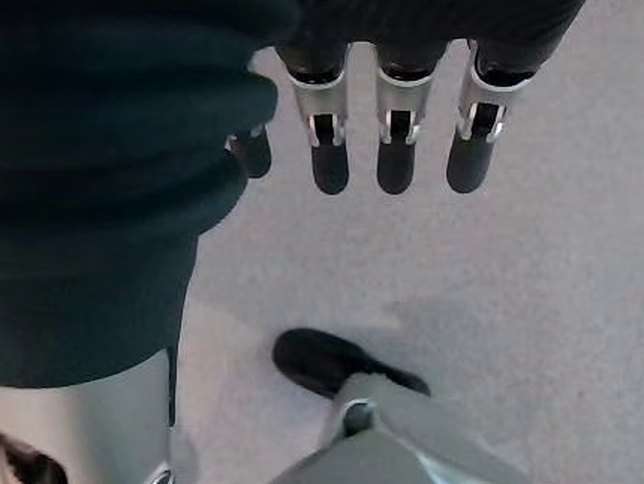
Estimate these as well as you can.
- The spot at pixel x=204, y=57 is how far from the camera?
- about 6.5 centimetres
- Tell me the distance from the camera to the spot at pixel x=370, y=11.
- about 8.7 centimetres
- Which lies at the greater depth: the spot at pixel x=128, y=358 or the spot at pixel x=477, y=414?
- the spot at pixel x=477, y=414
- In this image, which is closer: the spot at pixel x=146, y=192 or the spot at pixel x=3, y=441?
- the spot at pixel x=146, y=192
